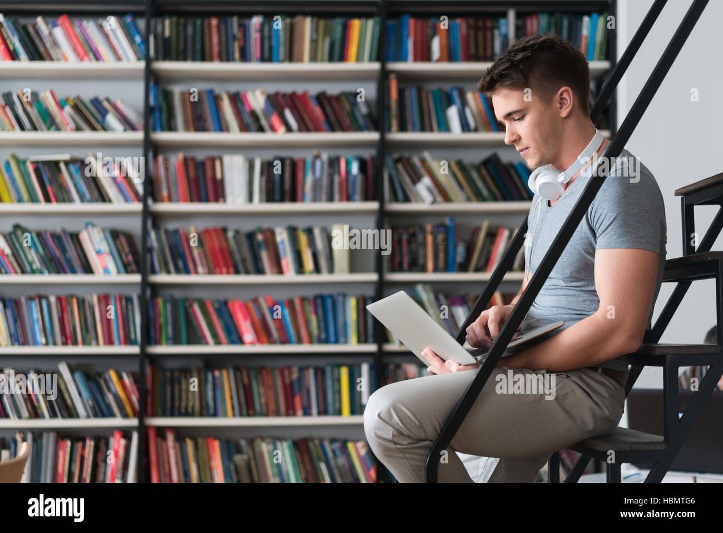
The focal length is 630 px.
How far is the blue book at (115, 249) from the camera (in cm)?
308.2
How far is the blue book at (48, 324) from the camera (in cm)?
304.1
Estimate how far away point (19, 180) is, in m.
3.094
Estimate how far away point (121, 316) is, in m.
3.047
